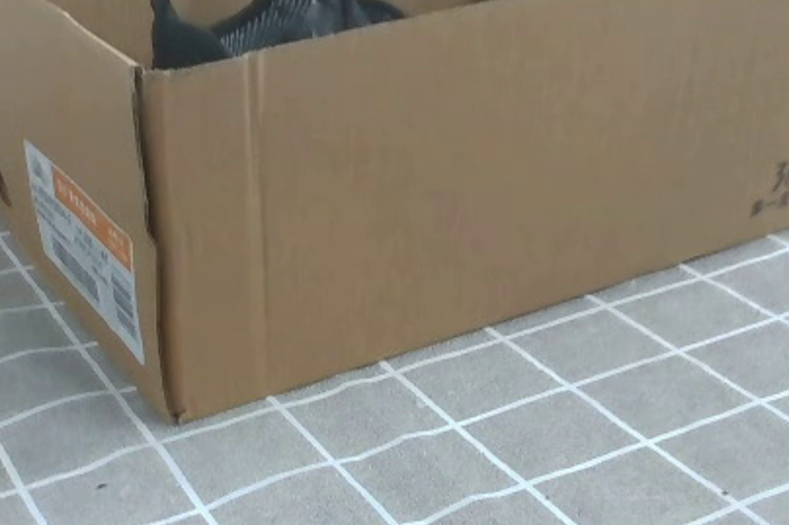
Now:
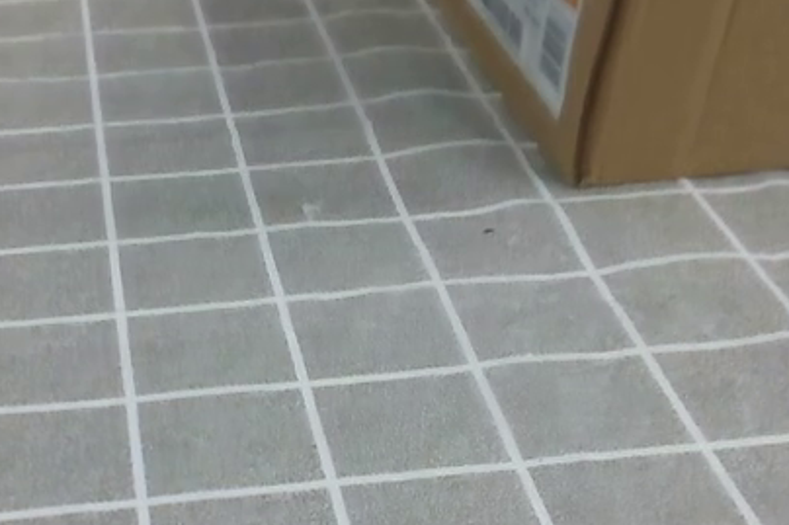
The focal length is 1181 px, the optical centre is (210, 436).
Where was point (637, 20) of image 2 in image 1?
[182, 277]
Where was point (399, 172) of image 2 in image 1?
[10, 442]
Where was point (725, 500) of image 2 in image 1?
out of view
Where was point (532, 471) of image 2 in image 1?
out of view
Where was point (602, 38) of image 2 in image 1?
[156, 296]
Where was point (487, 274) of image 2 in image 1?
out of view
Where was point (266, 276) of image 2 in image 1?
out of view
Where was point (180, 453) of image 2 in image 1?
out of view
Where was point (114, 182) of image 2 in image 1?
out of view
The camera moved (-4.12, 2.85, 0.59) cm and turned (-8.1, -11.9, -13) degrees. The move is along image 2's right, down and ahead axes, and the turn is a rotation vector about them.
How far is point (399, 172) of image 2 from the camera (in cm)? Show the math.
Same point in image 1: (10, 442)
Lens distortion: small
Corrected for the turn = (10, 442) rotated by (8.1, 11.9, 13) degrees = (277, 258)
Disparity in x = 277 - 399 = -122 px
Pixels from centre = 277 - 210 = 67 px
Depth = (focal length * move right - pixels from centre * move ahead) / disparity = (1181 * (-4.12) - 67 * 0.59) / (-122) = (-4865.72 - 39.53) / (-122) = -4905.25 / (-122) = 40.2 cm
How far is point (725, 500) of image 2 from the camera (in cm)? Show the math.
Same point in image 1: out of view, so can't triangulate
Estimated depth ≈ 29.3 cm
